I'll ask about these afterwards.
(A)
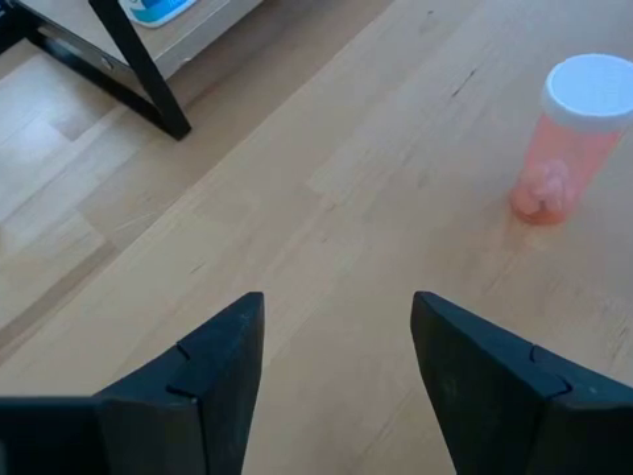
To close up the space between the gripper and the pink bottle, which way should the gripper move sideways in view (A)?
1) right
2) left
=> 1)
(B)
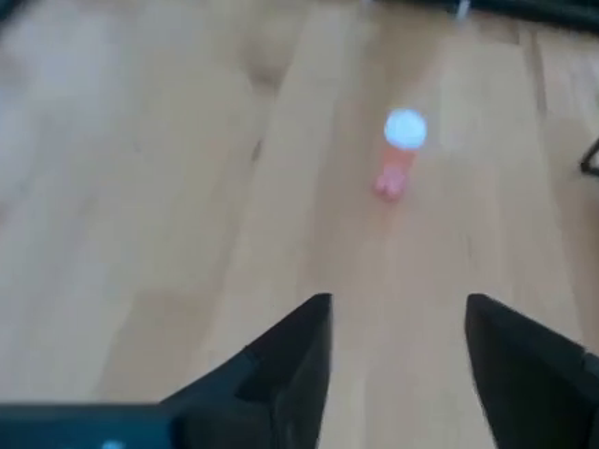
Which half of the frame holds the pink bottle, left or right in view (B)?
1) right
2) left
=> 1)
